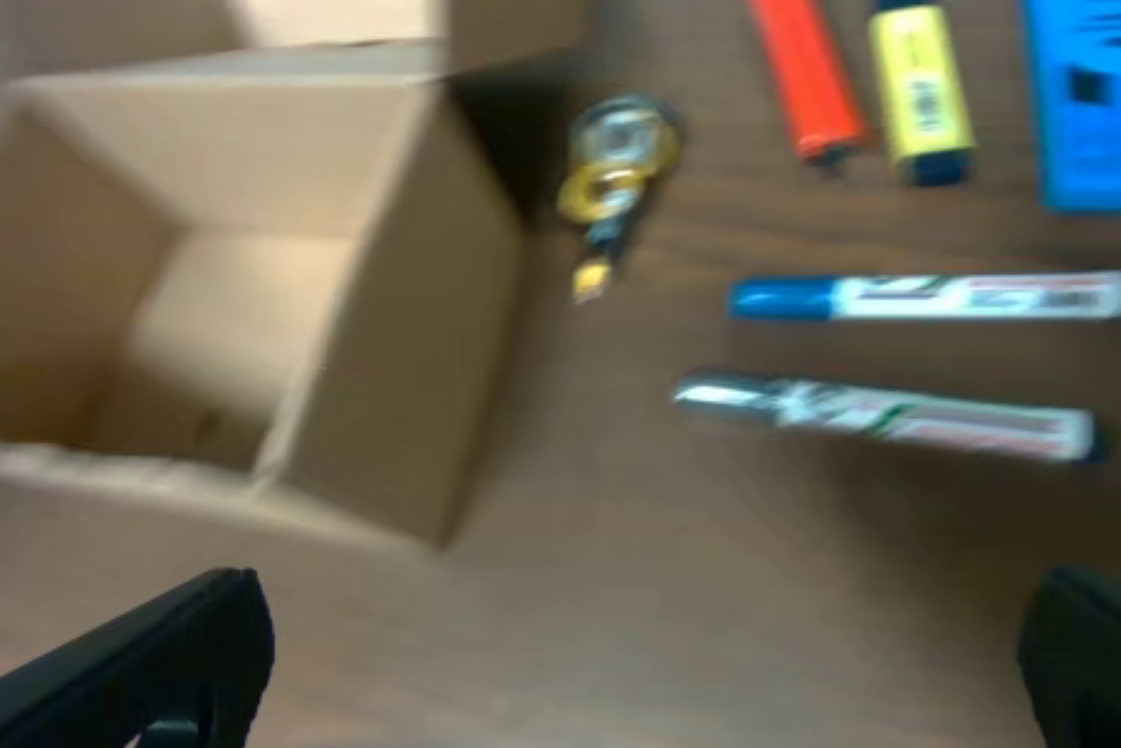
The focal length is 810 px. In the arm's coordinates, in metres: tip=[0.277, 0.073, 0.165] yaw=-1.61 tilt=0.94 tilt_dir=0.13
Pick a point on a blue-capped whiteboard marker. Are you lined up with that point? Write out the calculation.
Blue-capped whiteboard marker: at (1052, 295)
Spot straight below the gripper: (763, 708)
Offset right in the picture: about 0.106 m
Offset up in the picture: about 0.125 m
Picture right, in the arm's axes = (cos(yaw), sin(yaw)) = (cos(-1.61), sin(-1.61)) = (-0.039, -0.999)
Picture up, in the arm's axes = (-sin(yaw), cos(yaw)) = (0.999, -0.039)
Move = offset right * picture right + offset up * picture up = 0.106 * (-0.039, -0.999) + 0.125 * (0.999, -0.039) = (0.121, -0.111) m
New position = tip + move = (0.277, 0.073) + (0.121, -0.111) = (0.398, -0.038) m
Length of the move = sqrt(0.121^2 + (-0.111)^2) = 0.164 m
Lined up (within 0.02 m)? 0.164 >= 0.02, so no
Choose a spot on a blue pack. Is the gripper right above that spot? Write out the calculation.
Blue pack: at (1119, 58)
Spot straight below the gripper: (763, 708)
Offset right in the picture: about 0.144 m
Offset up in the picture: about 0.212 m
Picture right, in the arm's axes = (cos(yaw), sin(yaw)) = (cos(-1.61), sin(-1.61)) = (-0.039, -0.999)
Picture up, in the arm's axes = (-sin(yaw), cos(yaw)) = (0.999, -0.039)
Move = offset right * picture right + offset up * picture up = 0.144 * (-0.039, -0.999) + 0.212 * (0.999, -0.039) = (0.206, -0.152) m
New position = tip + move = (0.277, 0.073) + (0.206, -0.152) = (0.483, -0.079) m
Length of the move = sqrt(0.206^2 + (-0.152)^2) = 0.256 m
Lined up (within 0.02 m)? 0.256 >= 0.02, so no
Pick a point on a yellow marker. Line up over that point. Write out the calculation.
Yellow marker: at (921, 87)
Spot straight below the gripper: (763, 708)
Offset right in the picture: about 0.077 m
Offset up in the picture: about 0.221 m
Picture right, in the arm's axes = (cos(yaw), sin(yaw)) = (cos(-1.61), sin(-1.61)) = (-0.039, -0.999)
Picture up, in the arm's axes = (-sin(yaw), cos(yaw)) = (0.999, -0.039)
Move = offset right * picture right + offset up * picture up = 0.077 * (-0.039, -0.999) + 0.221 * (0.999, -0.039) = (0.218, -0.086) m
New position = tip + move = (0.277, 0.073) + (0.218, -0.086) = (0.495, -0.013) m
Length of the move = sqrt(0.218^2 + (-0.086)^2) = 0.234 m
Lined up before moving (within 0.02 m)? 0.234 >= 0.02, so no
